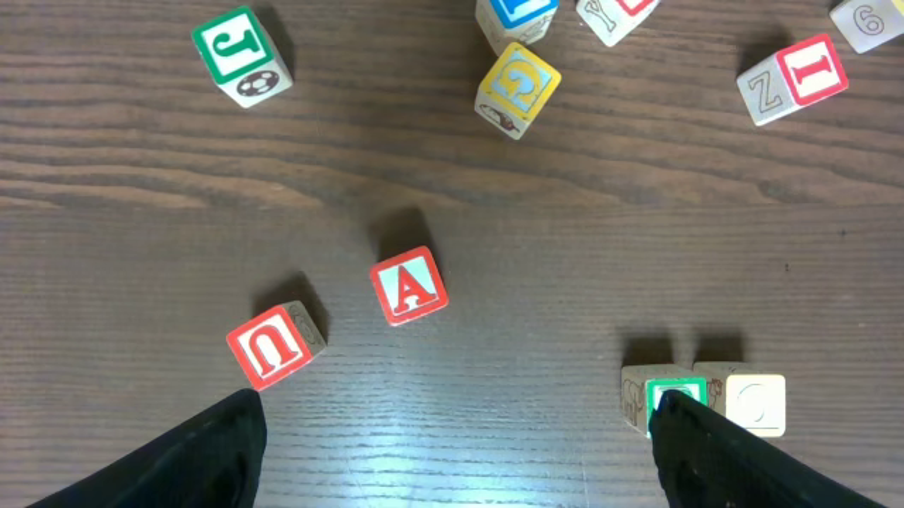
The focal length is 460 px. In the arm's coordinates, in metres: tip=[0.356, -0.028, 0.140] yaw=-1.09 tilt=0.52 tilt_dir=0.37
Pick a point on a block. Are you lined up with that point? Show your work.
Block: pixel (233, 43)
Spot straight below the gripper: (435, 334)
Gap right in the picture ≈ -0.096 m
Gap up in the picture ≈ 0.138 m
Picture right, in the arm's axes = (cos(yaw), sin(yaw)) = (cos(-1.09), sin(-1.09)) = (0.462, -0.887)
Picture up, in the arm's axes = (-sin(yaw), cos(yaw)) = (0.887, 0.462)
Move = gap right · picture right + gap up · picture up = -0.096 · (0.462, -0.887) + 0.138 · (0.887, 0.462) = (0.078, 0.149) m
Goal = tip + move = (0.356, -0.028) + (0.078, 0.149) = (0.434, 0.121) m
Length of the move = √(0.078² + 0.149²) = 0.168 m
Lined up (within 0.02 m)? 0.168 ≥ 0.02, so no
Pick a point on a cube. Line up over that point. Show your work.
Cube: pixel (798, 76)
Spot straight below the gripper: (435, 334)
Gap right in the picture ≈ 0.177 m
Gap up in the picture ≈ 0.130 m
Picture right, in the arm's axes = (cos(yaw), sin(yaw)) = (cos(-1.09), sin(-1.09)) = (0.462, -0.887)
Picture up, in the arm's axes = (-sin(yaw), cos(yaw)) = (0.887, 0.462)
Move = gap right · picture right + gap up · picture up = 0.177 · (0.462, -0.887) + 0.130 · (0.887, 0.462) = (0.197, -0.097) m
Goal = tip + move = (0.356, -0.028) + (0.197, -0.097) = (0.553, -0.125) m
Length of the move = √(0.197² + (-0.097)²) = 0.220 m
Already lined up (within 0.02 m)? 0.220 ≥ 0.02, so no
